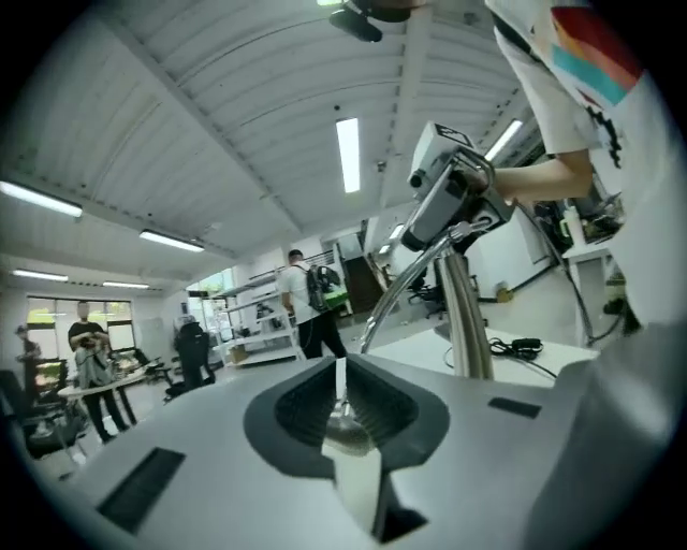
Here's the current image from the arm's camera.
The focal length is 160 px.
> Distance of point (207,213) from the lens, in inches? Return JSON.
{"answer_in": 84.3}
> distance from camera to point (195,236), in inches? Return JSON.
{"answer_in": 99.7}
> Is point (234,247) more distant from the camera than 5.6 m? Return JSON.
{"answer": false}
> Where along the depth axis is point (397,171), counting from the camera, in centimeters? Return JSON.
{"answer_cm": 269.7}
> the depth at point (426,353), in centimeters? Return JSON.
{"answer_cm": 44.2}
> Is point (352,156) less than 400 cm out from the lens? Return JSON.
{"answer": true}
